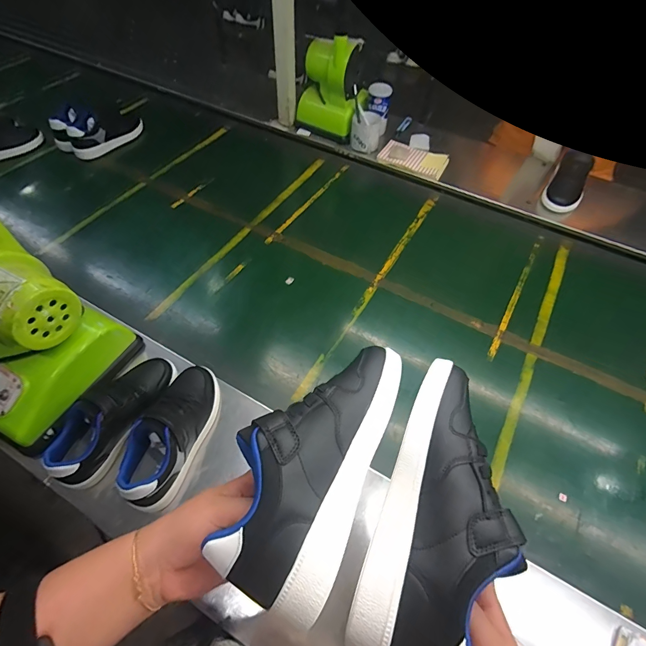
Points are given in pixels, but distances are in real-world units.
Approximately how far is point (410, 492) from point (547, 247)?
2.795 feet

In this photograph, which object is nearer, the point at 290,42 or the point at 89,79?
the point at 290,42

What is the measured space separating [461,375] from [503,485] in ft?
1.237

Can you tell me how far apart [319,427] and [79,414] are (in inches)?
16.64

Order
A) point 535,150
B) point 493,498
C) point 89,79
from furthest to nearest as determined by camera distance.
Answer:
point 89,79
point 535,150
point 493,498

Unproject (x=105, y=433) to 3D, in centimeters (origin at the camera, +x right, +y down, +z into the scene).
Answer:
(-30.6, 15.6, 51.5)

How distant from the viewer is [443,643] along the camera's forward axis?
0.729 feet

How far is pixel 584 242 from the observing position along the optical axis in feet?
3.012

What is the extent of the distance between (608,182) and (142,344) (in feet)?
4.324

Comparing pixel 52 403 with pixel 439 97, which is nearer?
pixel 52 403

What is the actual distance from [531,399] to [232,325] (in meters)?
0.594

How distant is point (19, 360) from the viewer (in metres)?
0.563

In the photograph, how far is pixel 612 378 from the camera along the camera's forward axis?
0.696 metres

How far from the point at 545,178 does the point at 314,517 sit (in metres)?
1.188

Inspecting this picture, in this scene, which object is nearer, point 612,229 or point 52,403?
point 52,403

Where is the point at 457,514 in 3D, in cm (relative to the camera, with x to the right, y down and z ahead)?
(9.5, 13.4, 25.7)

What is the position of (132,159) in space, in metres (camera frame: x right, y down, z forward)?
(-0.547, -0.470, 1.052)

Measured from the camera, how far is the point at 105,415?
0.511 metres

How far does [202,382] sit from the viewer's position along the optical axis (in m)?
0.609

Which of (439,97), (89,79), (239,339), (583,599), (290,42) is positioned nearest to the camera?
(583,599)

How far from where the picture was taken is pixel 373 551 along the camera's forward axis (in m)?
0.253

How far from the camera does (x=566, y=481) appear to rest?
0.598 m

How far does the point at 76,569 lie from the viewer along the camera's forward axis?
263 mm
